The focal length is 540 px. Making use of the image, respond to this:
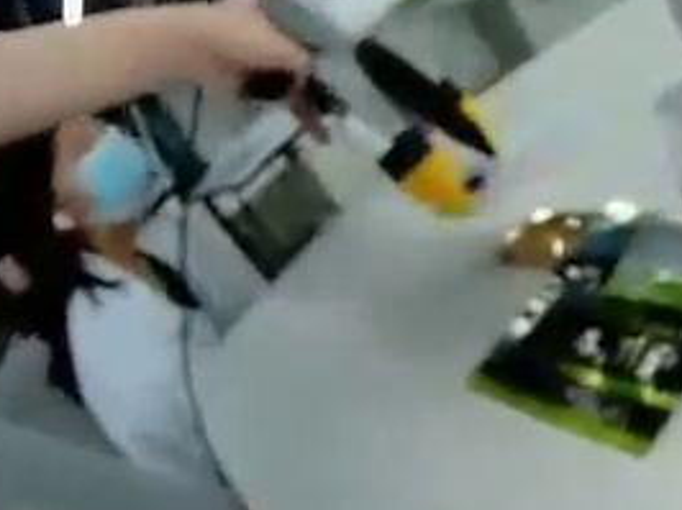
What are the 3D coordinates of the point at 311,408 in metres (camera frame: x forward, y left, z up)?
(0.375, 0.023, -0.106)

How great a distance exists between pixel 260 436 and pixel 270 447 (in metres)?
0.023

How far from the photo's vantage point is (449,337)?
0.333 m

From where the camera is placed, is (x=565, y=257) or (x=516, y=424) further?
(x=565, y=257)

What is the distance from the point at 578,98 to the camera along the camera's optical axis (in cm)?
54.3

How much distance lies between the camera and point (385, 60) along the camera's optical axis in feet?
1.133

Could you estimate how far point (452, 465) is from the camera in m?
0.246

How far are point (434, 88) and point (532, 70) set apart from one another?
481 mm

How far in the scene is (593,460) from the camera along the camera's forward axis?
0.195 metres

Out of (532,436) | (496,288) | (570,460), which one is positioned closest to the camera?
(570,460)

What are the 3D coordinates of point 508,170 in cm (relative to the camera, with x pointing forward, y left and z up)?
(48.4, -15.0, 8.1)

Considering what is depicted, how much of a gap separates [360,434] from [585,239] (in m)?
0.186

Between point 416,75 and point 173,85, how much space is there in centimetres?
16.1

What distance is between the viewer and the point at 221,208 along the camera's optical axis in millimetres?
1886

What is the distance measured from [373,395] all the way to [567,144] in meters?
0.288

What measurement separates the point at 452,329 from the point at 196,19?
0.852ft

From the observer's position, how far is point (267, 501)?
1.077ft

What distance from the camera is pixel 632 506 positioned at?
166 mm

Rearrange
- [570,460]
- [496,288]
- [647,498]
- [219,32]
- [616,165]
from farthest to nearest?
[616,165] → [496,288] → [219,32] → [570,460] → [647,498]

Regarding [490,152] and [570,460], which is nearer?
[570,460]

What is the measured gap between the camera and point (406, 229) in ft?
1.698

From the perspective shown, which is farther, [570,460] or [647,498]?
[570,460]

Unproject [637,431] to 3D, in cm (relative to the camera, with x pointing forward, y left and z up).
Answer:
(18.9, -11.9, -7.1)
